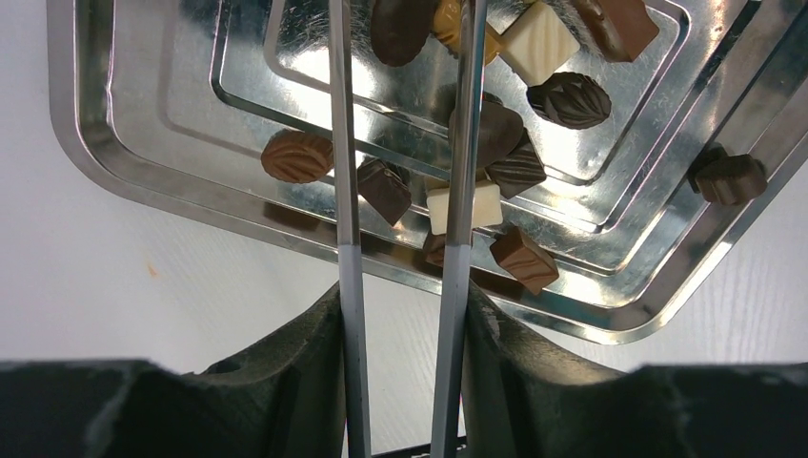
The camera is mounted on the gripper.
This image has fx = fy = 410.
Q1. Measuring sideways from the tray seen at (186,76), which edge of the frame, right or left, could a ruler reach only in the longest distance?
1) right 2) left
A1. 1) right

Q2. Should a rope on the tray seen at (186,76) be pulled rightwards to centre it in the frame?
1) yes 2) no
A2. 1) yes

